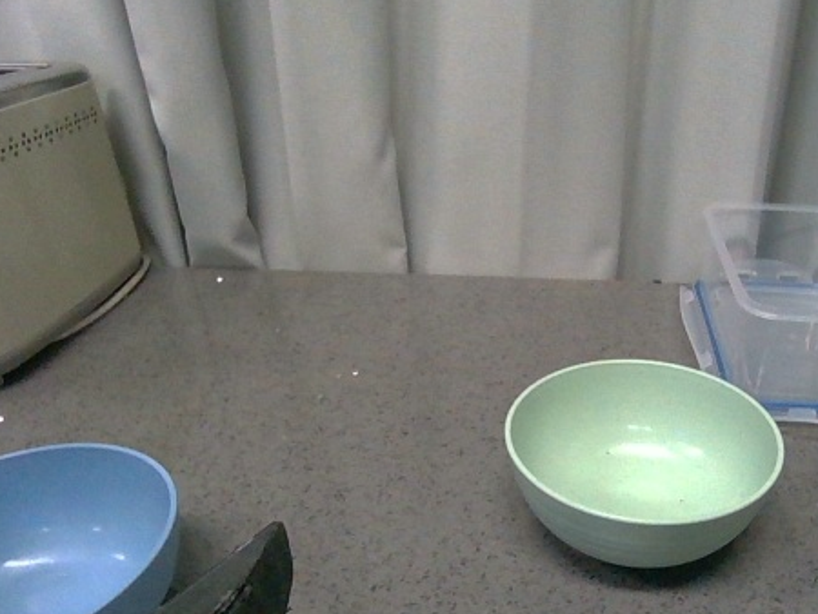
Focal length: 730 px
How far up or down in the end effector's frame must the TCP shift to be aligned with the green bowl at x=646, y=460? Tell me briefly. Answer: You'd move 177 millimeters down.
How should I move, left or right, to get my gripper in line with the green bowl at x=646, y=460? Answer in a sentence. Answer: In the photo, the green bowl at x=646, y=460 is found to the right of the gripper.
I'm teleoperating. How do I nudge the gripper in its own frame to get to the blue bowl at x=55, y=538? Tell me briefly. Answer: Move 237 millimeters left, 177 millimeters down and 192 millimeters forward.
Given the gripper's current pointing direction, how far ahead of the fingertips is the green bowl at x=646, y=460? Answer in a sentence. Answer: The remaining forward travel before the fingers are even with the green bowl at x=646, y=460 is 260 millimeters.
